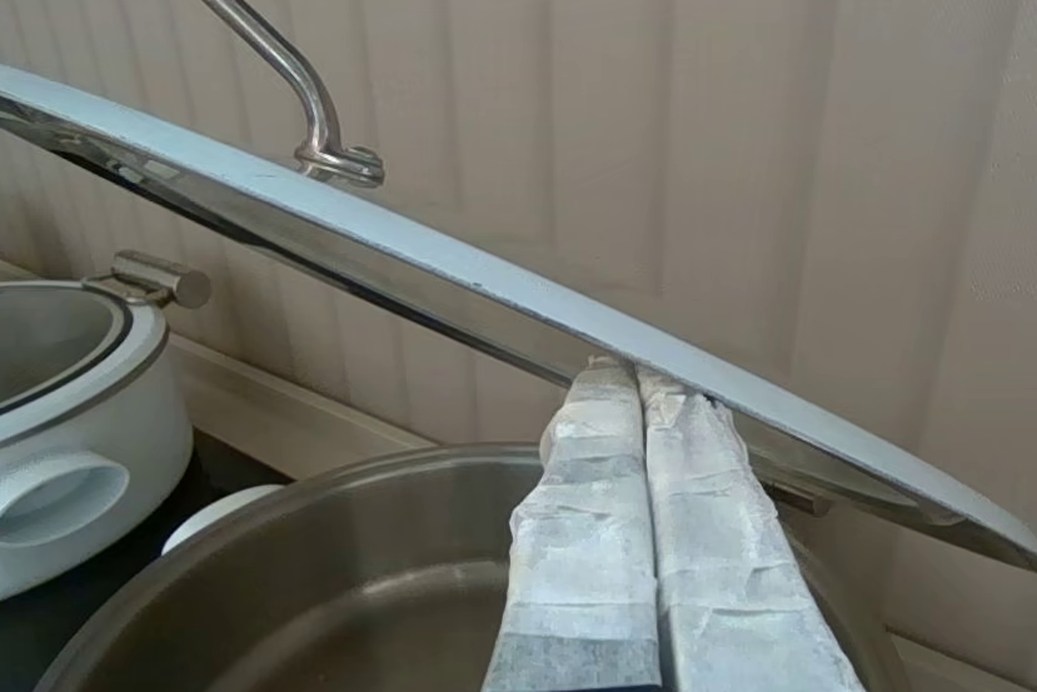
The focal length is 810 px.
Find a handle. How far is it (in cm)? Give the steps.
Position in the image: (50, 494)
Edges: (31, 456), (66, 536)
Span in the image = sqrt((66 - 31)^2 + (536 - 456)^2) = 87 px
Physical span ≈ 4.9 cm
Depth = focal length * physical span / span in the image = 810 * 4.9 / 87 = 45.6 cm
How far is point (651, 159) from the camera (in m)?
0.399
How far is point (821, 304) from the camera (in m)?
0.378
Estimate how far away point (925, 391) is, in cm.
36.5
